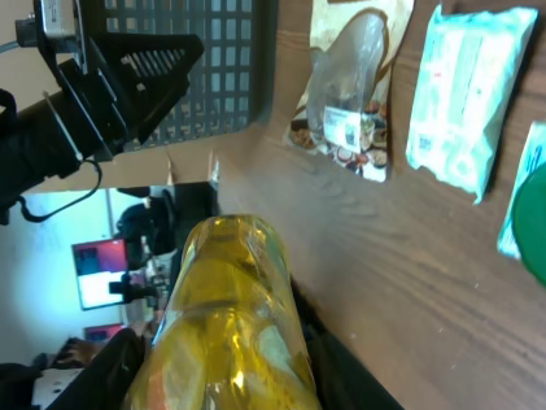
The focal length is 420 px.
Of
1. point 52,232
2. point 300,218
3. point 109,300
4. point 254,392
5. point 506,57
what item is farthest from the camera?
point 52,232

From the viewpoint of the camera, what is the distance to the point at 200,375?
8.3cm

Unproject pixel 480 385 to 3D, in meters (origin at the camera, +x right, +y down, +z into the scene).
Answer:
(0.162, 0.142, 0.344)

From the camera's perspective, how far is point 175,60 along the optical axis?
12.27 inches

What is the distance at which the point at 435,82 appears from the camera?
12.54 inches

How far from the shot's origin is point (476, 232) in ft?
1.087

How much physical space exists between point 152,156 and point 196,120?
1.155ft

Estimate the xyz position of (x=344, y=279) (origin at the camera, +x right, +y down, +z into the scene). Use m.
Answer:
(0.085, 0.090, 0.517)

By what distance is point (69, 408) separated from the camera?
6.1 cm

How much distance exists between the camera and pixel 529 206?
19.8 centimetres

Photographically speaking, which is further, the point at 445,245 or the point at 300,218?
the point at 300,218

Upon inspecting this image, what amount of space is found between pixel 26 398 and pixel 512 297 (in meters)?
0.458

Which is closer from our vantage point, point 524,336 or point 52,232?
point 524,336

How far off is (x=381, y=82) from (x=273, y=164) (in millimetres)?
313

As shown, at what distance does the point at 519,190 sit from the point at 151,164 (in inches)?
32.83

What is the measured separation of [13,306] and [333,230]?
4.002 m

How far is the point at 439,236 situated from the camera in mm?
368

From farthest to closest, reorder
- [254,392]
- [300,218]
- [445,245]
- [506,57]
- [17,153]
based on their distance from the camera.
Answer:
[300,218], [445,245], [17,153], [506,57], [254,392]

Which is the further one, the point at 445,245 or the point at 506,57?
the point at 445,245

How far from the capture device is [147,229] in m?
3.635

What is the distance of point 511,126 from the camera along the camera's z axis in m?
0.296

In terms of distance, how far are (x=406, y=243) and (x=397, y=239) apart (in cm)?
1.3

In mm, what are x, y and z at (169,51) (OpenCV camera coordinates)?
(-78, -115, 307)
